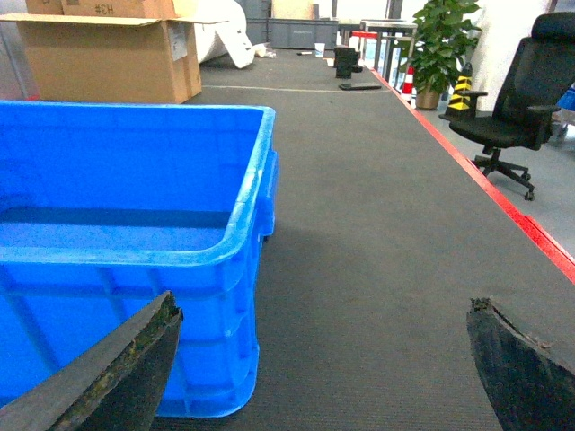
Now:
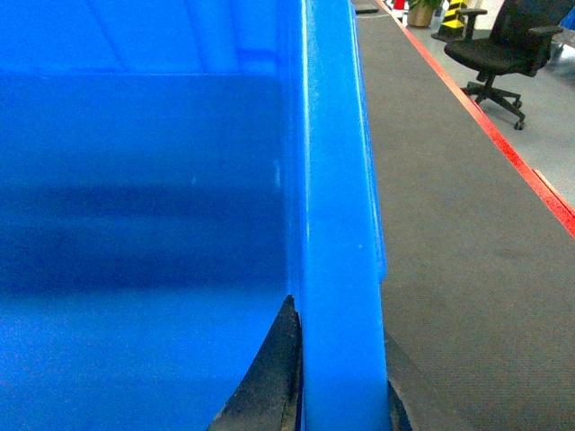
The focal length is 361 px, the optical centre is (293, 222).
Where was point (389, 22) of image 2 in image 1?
[390, 96]
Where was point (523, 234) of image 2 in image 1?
[514, 273]
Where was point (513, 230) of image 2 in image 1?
[503, 269]
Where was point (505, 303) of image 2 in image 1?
hidden
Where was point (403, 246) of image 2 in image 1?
[387, 280]
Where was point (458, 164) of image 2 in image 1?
[449, 210]
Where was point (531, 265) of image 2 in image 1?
[522, 302]
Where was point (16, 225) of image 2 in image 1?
out of view
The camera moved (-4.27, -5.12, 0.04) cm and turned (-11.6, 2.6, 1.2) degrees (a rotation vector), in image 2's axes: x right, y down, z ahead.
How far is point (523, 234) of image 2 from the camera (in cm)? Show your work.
In image 1: (514, 273)
Lens distortion: small
With the camera's turn undone = (514, 273) rotated by (11.6, -2.6, -1.2) degrees = (491, 195)
Disparity in y = 195 - 234 = -39 px
Pixels from centre = 195 - 222 = -27 px
Depth = (focal length * move down - pixels from centre * move ahead) / disparity = (361 * (-5.12) - (-27) * 0.04) / (-39) = (-1848.32 - (-1.08)) / (-39) = -1847.24 / (-39) = 47.4 cm
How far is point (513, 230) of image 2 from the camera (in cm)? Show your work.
In image 1: (503, 269)
Lens distortion: small
With the camera's turn undone = (503, 269) rotated by (11.6, -2.6, -1.2) degrees = (481, 191)
Disparity in y = 191 - 230 = -39 px
Pixels from centre = 191 - 222 = -31 px
Depth = (focal length * move down - pixels from centre * move ahead) / disparity = (361 * (-5.12) - (-31) * 0.04) / (-39) = (-1848.32 - (-1.24)) / (-39) = -1847.08 / (-39) = 47.4 cm
